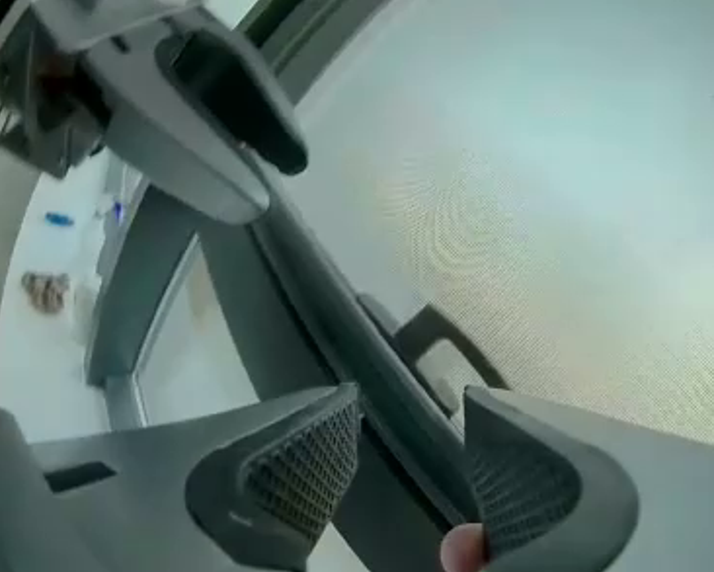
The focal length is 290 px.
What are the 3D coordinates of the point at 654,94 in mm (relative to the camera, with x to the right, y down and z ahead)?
(243, -154, 135)

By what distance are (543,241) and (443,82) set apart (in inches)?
7.86

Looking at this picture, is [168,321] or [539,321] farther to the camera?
[168,321]

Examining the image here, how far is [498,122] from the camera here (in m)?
0.219

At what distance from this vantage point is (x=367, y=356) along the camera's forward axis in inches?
7.85

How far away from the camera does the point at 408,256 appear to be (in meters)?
0.260

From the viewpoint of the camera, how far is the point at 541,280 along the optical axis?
0.633 ft

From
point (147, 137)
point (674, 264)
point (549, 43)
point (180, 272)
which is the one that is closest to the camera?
point (147, 137)

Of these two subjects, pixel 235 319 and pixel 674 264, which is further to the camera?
pixel 235 319

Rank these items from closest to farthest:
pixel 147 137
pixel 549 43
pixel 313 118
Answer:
pixel 147 137 < pixel 549 43 < pixel 313 118

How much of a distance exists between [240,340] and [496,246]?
0.242 metres

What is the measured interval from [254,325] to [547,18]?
0.424m

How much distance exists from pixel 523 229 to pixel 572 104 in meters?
0.125

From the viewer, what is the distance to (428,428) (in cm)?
17.0

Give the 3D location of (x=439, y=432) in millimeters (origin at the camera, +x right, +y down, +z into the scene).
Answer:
(47, 90, 168)

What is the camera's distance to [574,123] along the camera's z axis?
179 millimetres

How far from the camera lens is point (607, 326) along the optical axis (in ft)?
0.535

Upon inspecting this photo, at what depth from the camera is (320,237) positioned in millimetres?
324

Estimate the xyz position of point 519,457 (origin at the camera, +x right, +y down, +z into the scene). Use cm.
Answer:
(4.2, 4.9, 6.9)

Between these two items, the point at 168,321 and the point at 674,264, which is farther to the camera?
the point at 168,321

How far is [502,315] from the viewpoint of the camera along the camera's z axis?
0.683 ft

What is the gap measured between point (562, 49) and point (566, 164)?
131 mm

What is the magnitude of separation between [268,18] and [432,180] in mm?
342
